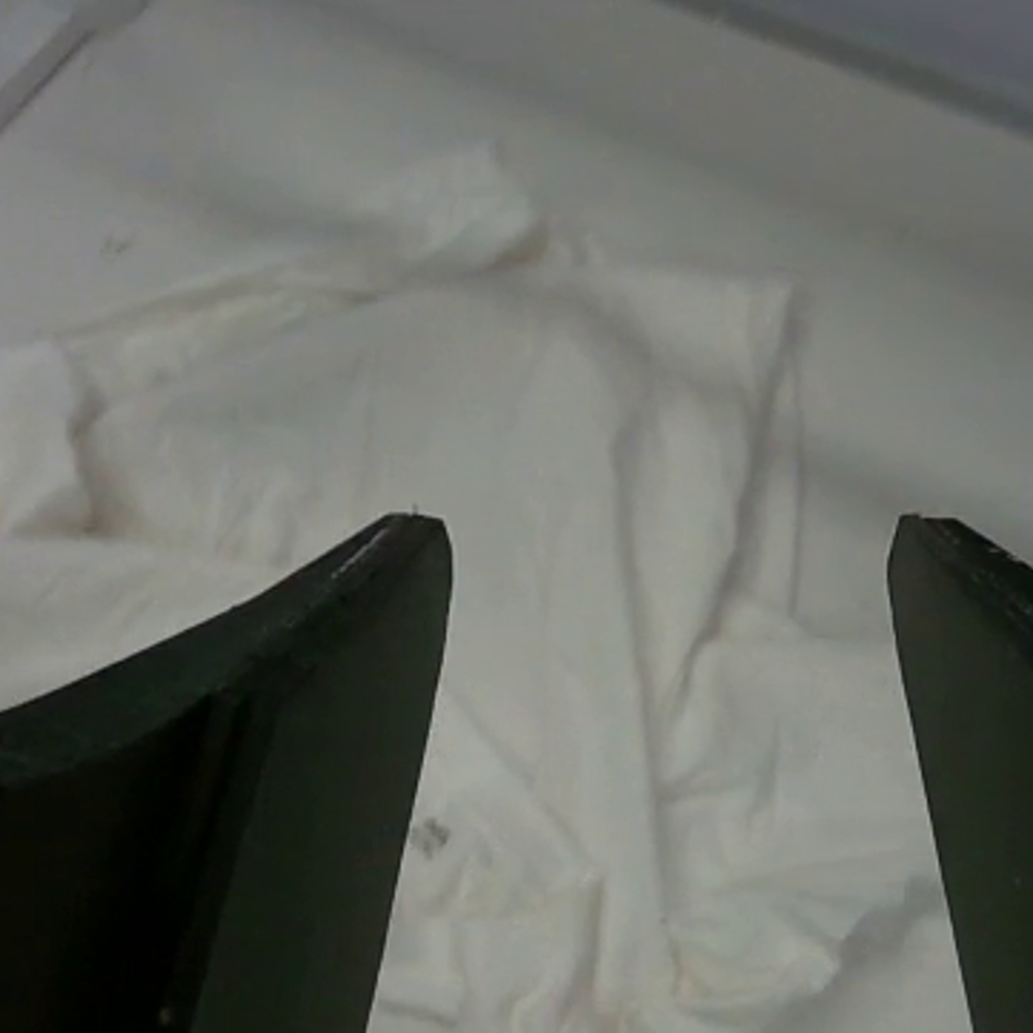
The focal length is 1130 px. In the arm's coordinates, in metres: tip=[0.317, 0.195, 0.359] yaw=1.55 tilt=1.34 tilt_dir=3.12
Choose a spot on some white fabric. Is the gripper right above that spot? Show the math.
White fabric: pixel (671, 802)
Spot straight below the gripper: (645, 831)
Offset right in the image ≈ 0.010 m
Offset up in the image ≈ 0.012 m
Image right, in the arm's axes = (cos(yaw), sin(yaw)) = (cos(1.55), sin(1.55)) = (0.021, 1.000)
Image up, in the arm's axes = (-sin(yaw), cos(yaw)) = (-1.000, 0.021)
Move = offset right * image right + offset up * image up = 0.010 * (0.021, 1.000) + 0.012 * (-1.000, 0.021) = (-0.012, 0.010) m
New position = tip + move = (0.317, 0.195) + (-0.012, 0.010) = (0.305, 0.205) m
Distance to move = sqrt((-0.012)^2 + 0.010^2) = 0.016 m
Lined up (within 0.02 m)? 0.016 < 0.02, so yes
